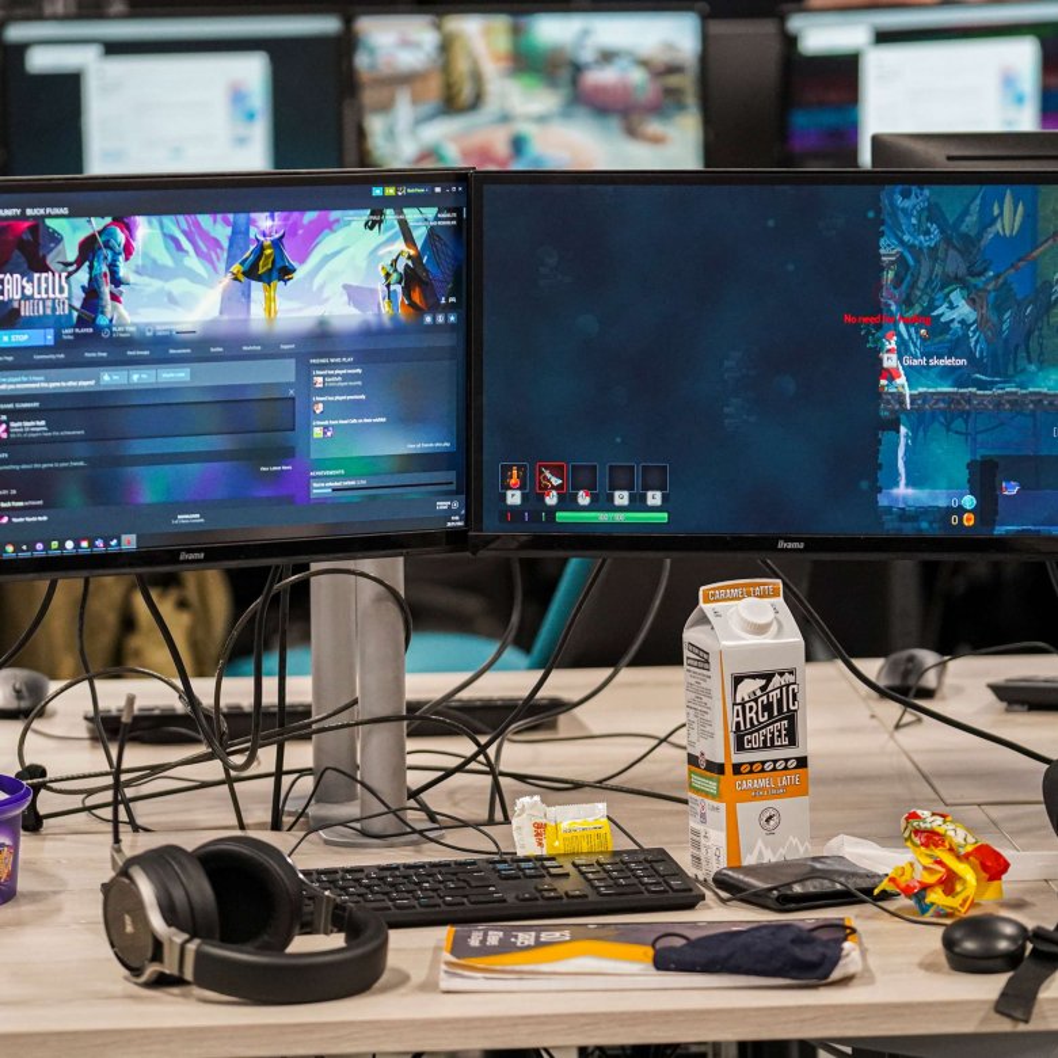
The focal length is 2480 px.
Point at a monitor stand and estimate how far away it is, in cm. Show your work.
Pixel: (381, 693)
Endpoints: (357, 560), (362, 843)
Size in pixels = sqrt((362 - 357)^2 + (843 - 560)^2) = 283 px
True size ≈ 22.8 cm
Distance = focal length * true size / size in pixels = 2480 * 22.8 / 283 = 199.8 cm
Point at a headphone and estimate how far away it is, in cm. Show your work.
Pixel: (233, 925)
Endpoints: (103, 893), (383, 961)
Size in pixels = sqrt((383 - 103)^2 + (961 - 893)^2) = 288 px
True size ≈ 19.3 cm
Distance = focal length * true size / size in pixels = 2480 * 19.3 / 288 = 166.2 cm
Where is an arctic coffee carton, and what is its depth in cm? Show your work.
Pixel: (743, 726)
Endpoints: (741, 582), (746, 861)
Size in pixels = sqrt((746 - 741)^2 + (861 - 582)^2) = 279 px
True size ≈ 20.8 cm
Distance = focal length * true size / size in pixels = 2480 * 20.8 / 279 = 184.9 cm
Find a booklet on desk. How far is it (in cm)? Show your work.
Pixel: (600, 958)
Endpoints: (441, 962), (860, 954)
Size in pixels = sqrt((860 - 441)^2 + (962 - 954)^2) = 419 px
True size ≈ 28.6 cm
Distance = focal length * true size / size in pixels = 2480 * 28.6 / 419 = 169.3 cm
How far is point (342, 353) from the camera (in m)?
1.937
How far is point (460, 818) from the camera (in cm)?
201.3
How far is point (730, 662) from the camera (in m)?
1.827
